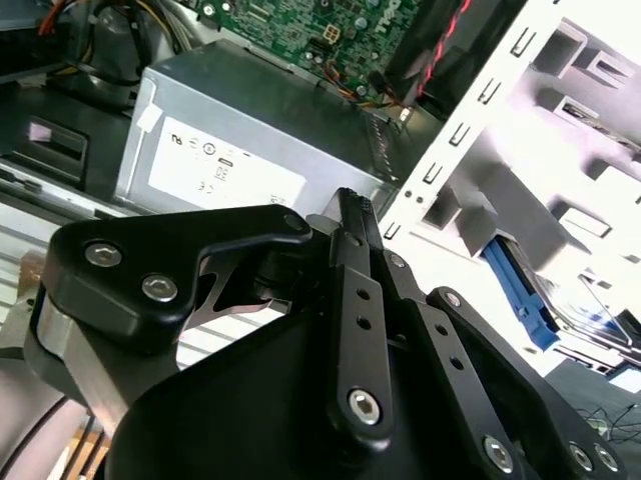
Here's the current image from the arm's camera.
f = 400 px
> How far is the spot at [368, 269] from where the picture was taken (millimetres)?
Close to 110 mm.
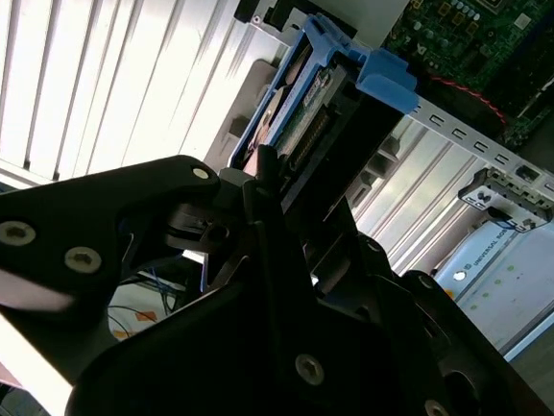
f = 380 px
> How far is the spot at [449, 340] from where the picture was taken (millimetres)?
Close to 103 mm.
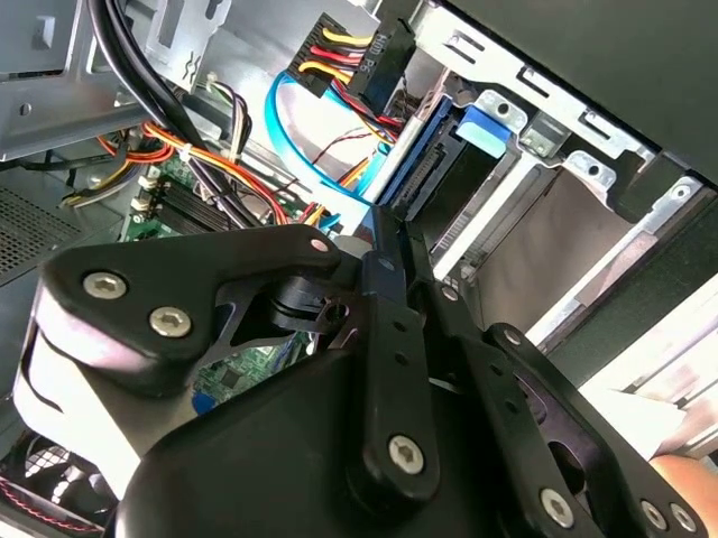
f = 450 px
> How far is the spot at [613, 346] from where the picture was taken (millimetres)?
Close to 153 mm.
